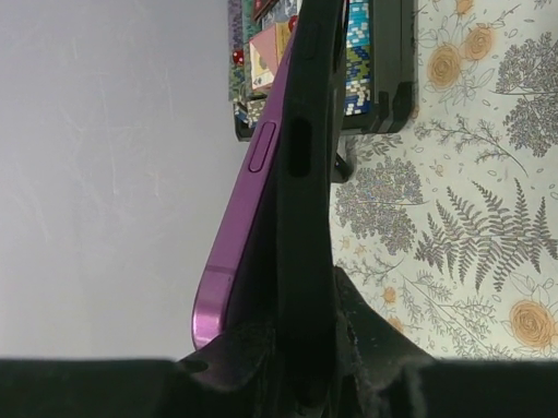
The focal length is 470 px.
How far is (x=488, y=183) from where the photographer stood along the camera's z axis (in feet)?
1.290

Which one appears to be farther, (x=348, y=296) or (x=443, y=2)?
(x=443, y=2)

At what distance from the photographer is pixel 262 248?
0.116 metres

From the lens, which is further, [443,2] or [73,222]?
[73,222]

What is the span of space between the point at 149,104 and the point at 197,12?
17.5 centimetres

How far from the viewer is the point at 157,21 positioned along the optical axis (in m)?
0.771

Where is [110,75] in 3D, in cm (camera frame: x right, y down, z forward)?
(-25.5, -20.3, 74.4)

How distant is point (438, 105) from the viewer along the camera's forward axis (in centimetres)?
43.4

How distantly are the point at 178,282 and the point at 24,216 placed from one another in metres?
0.254

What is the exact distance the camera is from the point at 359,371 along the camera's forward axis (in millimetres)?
69

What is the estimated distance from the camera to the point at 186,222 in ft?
2.687

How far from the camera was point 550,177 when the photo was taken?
34.4 cm

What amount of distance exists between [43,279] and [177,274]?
0.202 m

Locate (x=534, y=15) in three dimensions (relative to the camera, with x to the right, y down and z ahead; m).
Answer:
(0.193, -0.146, 0.343)

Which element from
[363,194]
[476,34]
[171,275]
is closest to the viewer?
[476,34]

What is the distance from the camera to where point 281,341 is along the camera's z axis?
0.316 feet

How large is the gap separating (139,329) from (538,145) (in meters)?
0.667

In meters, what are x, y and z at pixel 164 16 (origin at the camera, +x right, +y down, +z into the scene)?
(-0.182, -0.307, 0.775)

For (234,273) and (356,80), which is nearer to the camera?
(234,273)

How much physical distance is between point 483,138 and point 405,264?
163mm

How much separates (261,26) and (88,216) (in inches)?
15.33

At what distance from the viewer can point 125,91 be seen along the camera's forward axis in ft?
2.476

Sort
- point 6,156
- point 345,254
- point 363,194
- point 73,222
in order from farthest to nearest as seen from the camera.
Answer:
1. point 73,222
2. point 6,156
3. point 345,254
4. point 363,194
